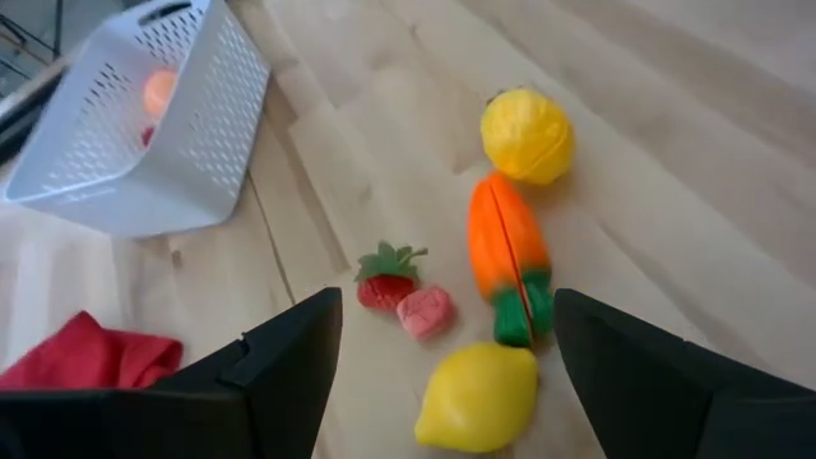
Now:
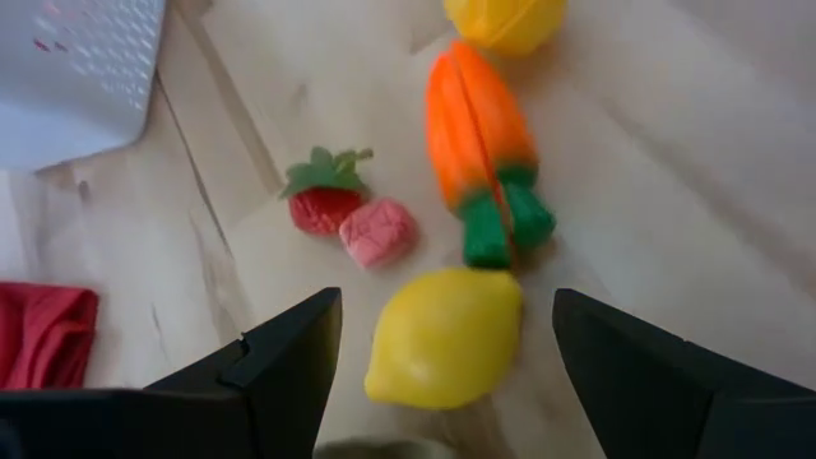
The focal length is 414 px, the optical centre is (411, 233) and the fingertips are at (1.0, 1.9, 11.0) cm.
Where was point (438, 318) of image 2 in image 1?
[476, 381]
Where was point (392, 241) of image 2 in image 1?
[438, 319]
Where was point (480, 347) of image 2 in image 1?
[505, 405]
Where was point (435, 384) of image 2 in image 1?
[471, 431]
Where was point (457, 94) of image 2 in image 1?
[494, 215]
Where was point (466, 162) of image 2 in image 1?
[498, 264]
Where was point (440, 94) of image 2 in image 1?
[480, 212]
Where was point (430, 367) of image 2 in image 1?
[467, 418]
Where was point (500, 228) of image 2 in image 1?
[522, 316]
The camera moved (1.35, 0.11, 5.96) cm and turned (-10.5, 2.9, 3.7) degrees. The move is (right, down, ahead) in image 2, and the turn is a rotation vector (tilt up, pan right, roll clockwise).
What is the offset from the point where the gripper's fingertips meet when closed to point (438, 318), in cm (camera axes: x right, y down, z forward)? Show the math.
Same point in image 1: (476, 381)
Lens distortion: small
Without the rotation = (476, 381) rotated by (10.5, -2.9, -3.7) degrees = (459, 296)
Shift in y = 296 - 318 = -22 px
Pixels from centre = 296 - 233 = 63 px
Depth = (focal length * move down - pixels from centre * move ahead) / shift = (414 * 0.11 - 63 * 5.96) / (-22) = (45.54 - 375.48) / (-22) = -329.94 / (-22) = 15.0 cm
Right of the camera = (x - centre x) * depth / focal length = (438 - 411) * 15.0 / 414 = 1.0 cm
Down from the camera = (y - centre y) * depth / focal length = (318 - 233) * 15.0 / 414 = 3.1 cm
Offset = (right, down, depth) - fingertips = (1.0, 3.1, 15.0) - (1.0, 1.9, 11.0) = (0.0, 1.2, 4.0) cm
Between the fingers? no
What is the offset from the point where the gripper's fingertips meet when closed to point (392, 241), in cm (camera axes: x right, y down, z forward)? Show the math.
Same point in image 1: (438, 319)
Lens distortion: small
Without the rotation = (438, 319) rotated by (10.5, -2.9, -3.7) degrees = (420, 241)
Shift in x = 420 - 392 = 28 px
Pixels from centre = 420 - 411 = 9 px
Depth = (focal length * move right - pixels from centre * move ahead) / shift = (414 * 1.35 - 9 * 5.96) / 28 = (558.9 - 53.64) / 28 = 505.26 / 28 = 18.0 cm
Right of the camera = (x - centre x) * depth / focal length = (392 - 411) * 18.0 / 414 = -0.8 cm
Down from the camera = (y - centre y) * depth / focal length = (241 - 233) * 18.0 / 414 = 0.3 cm
Offset = (right, down, depth) - fingertips = (-0.8, 0.3, 18.0) - (1.0, 1.9, 11.0) = (-1.8, -1.6, 7.0) cm
Between the fingers? no
